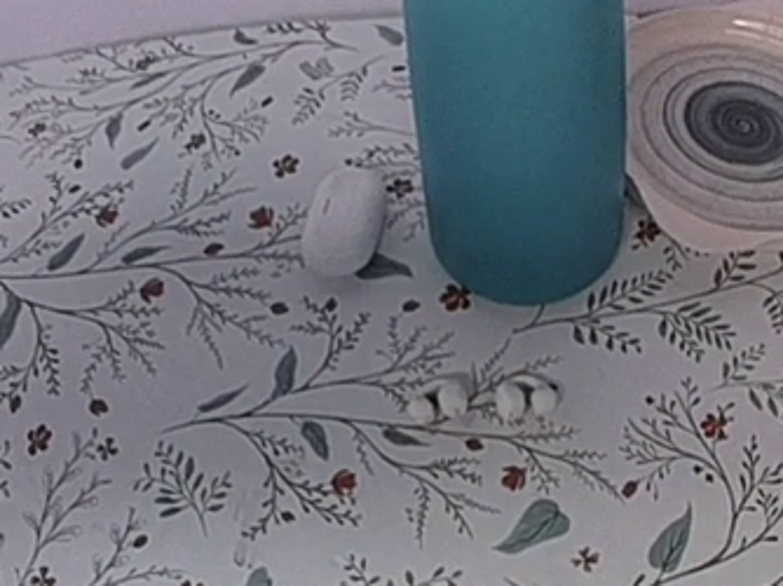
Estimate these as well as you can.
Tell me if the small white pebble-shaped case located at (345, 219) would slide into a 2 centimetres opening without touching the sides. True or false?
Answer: False.
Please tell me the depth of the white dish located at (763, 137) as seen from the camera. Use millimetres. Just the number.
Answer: 407
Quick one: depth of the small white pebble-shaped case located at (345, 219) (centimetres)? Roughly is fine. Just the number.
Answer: 41
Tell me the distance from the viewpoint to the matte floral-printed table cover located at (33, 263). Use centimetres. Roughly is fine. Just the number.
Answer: 47
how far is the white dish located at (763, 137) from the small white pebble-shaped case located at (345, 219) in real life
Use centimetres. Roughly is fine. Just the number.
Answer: 24
